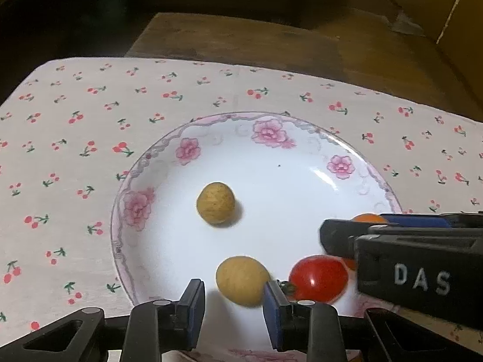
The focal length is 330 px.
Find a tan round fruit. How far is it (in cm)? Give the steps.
Pixel: (216, 202)
Endpoints: (202, 217), (230, 189)
Size in the image = √((230 - 202)² + (217 - 189)²) = 40 px
Physical size ≈ 2.5 cm
Distance from the camera = focal length × physical size / size in the image = 330 × 2.5 / 40 = 20.6 cm
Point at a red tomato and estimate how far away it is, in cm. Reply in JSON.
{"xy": [318, 278], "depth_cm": 17.3}
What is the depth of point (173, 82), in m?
0.30
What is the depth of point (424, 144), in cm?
29.1
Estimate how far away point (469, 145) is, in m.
0.30
